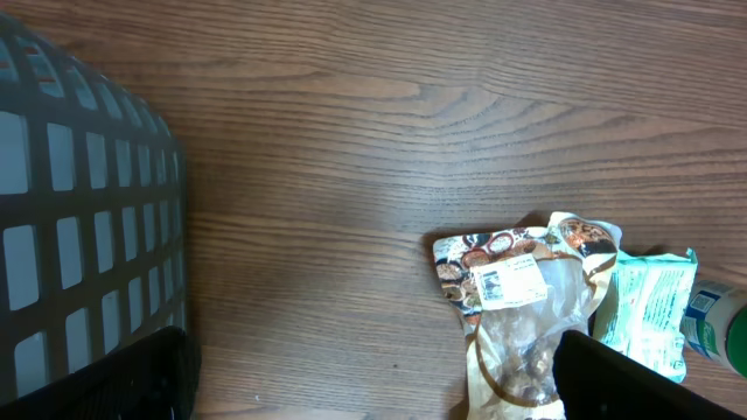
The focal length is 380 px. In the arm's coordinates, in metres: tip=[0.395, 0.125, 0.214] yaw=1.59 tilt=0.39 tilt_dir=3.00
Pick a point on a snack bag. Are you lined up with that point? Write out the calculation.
Snack bag: pixel (522, 274)
Going straight down, the gripper lands at: (356, 233)
Offset right in the picture ≈ 0.125 m
Offset up in the picture ≈ -0.027 m
Picture right, in the arm's axes = (cos(yaw), sin(yaw)) = (cos(1.59), sin(1.59)) = (-0.019, 1.000)
Picture up, in the arm's axes = (-sin(yaw), cos(yaw)) = (-1.000, -0.019)
Move = offset right × picture right + offset up × picture up = 0.125 × (-0.019, 1.000) + (-0.027) × (-1.000, -0.019) = (0.025, 0.126) m
Target = tip + move = (0.395, 0.125) + (0.025, 0.126) = (0.420, 0.251) m
Length of the move = √(0.025² + 0.126²) = 0.128 m
Lined up (within 0.02 m)? 0.128 ≥ 0.02, so no
